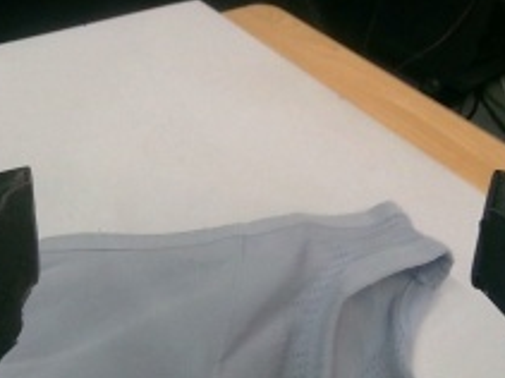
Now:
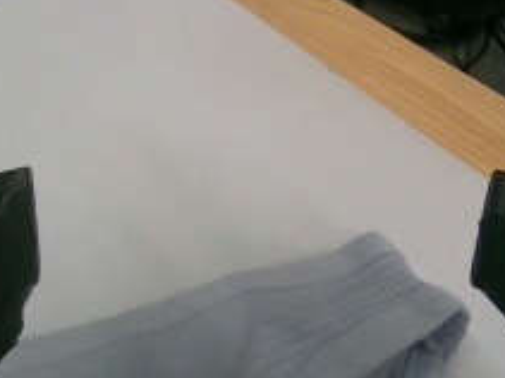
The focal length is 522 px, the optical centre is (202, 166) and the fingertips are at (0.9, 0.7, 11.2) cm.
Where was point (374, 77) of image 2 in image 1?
[374, 107]
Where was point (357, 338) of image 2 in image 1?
[368, 260]
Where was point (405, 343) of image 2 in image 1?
[403, 264]
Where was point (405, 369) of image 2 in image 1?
[404, 293]
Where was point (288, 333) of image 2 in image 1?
[332, 252]
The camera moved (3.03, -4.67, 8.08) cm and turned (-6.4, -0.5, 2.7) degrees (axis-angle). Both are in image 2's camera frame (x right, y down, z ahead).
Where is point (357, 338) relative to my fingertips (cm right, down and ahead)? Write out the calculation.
In image 1: (368, 260)
Lens distortion: small
With the camera's turn undone = (368, 260) rotated by (6.4, 0.5, -2.7) degrees = (374, 193)
Parallax in y = 193 − 338 = -145 px
Pixels from centre = 193 − 166 = 27 px
Depth = (focal length × move down − pixels from centre × move ahead) / parallax = (522 × (-4.67) − 27 × 8.08) / (-145) = (-2437.74 − 218.16) / (-145) = -2655.9 / (-145) = 18.3 cm
Right of the camera = (x − centre x) × depth / focal length = (357 − 202) × 18.3 / 522 = 5.4 cm
Down from the camera = (y − centre y) × depth / focal length = (338 − 166) × 18.3 / 522 = 6.0 cm
Offset = (right, down, depth) − fingertips = (5.4, 6.0, 18.3) − (0.9, 0.7, 11.2) = (4.5, 5.3, 7.1) cm
Between the fingers? no
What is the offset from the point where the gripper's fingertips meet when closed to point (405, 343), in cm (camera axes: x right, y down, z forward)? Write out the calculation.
In image 1: (403, 264)
Lens distortion: small
With the camera's turn undone = (403, 264) rotated by (6.4, 0.5, -2.7) degrees = (408, 195)
Parallax in y = 195 − 343 = -148 px
Pixels from centre = 195 − 166 = 29 px
Depth = (focal length × move down − pixels from centre × move ahead) / parallax = (522 × (-4.67) − 29 × 8.08) / (-148) = (-2437.74 − 234.32) / (-148) = -2672.06 / (-148) = 18.1 cm
Right of the camera = (x − centre x) × depth / focal length = (405 − 202) × 18.1 / 522 = 7.0 cm
Down from the camera = (y − centre y) × depth / focal length = (343 − 166) × 18.1 / 522 = 6.1 cm
Offset = (right, down, depth) − fingertips = (7.0, 6.1, 18.1) − (0.9, 0.7, 11.2) = (6.1, 5.4, 6.9) cm
Between the fingers? no
